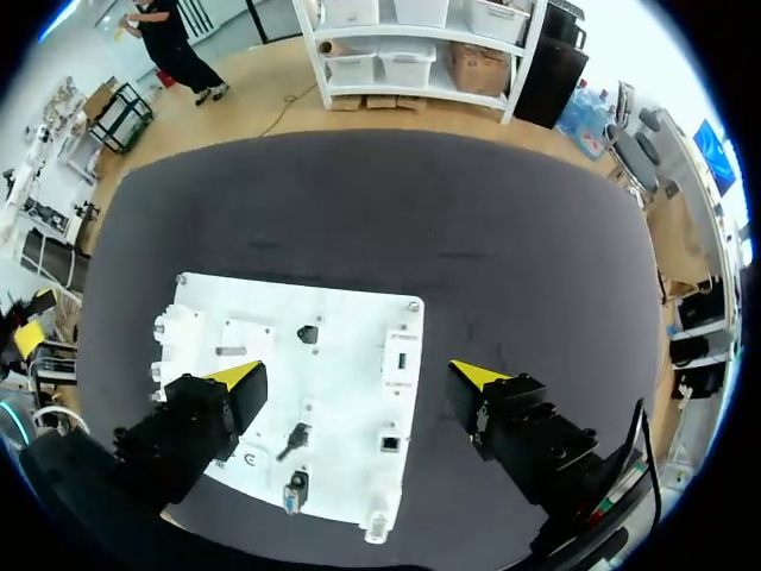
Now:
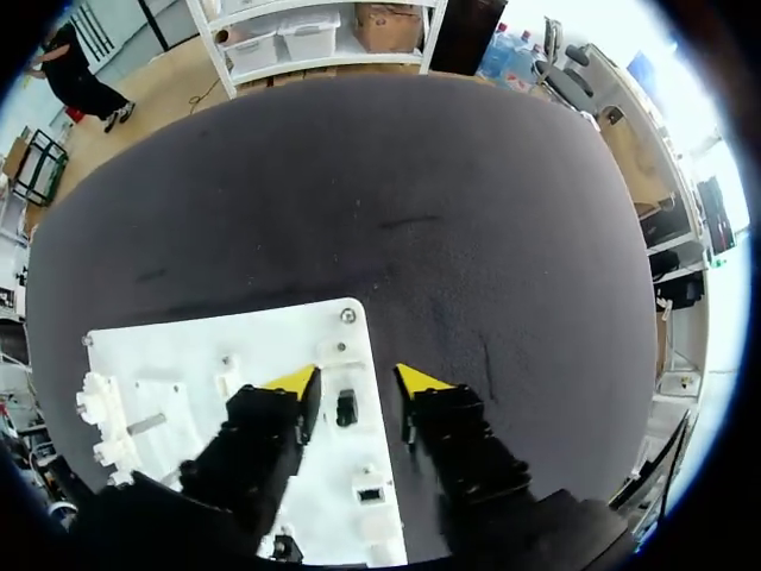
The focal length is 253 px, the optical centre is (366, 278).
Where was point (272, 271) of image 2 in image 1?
[367, 267]
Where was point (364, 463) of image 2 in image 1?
[393, 419]
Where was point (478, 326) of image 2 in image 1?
[498, 340]
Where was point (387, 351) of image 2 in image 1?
[431, 339]
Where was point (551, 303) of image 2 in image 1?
[558, 340]
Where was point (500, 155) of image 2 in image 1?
[544, 218]
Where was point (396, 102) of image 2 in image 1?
[475, 163]
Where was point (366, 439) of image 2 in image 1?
[403, 398]
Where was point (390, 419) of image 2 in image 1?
[420, 390]
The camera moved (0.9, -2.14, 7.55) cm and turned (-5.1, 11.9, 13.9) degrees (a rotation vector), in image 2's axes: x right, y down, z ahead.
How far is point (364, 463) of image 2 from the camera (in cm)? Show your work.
Same point in image 1: (393, 419)
Lens distortion: too large to triangulate
Estimated depth ≈ 13.7 cm
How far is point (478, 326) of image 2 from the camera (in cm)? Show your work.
Same point in image 1: (498, 340)
Lens distortion: too large to triangulate
Estimated depth ≈ 16.5 cm
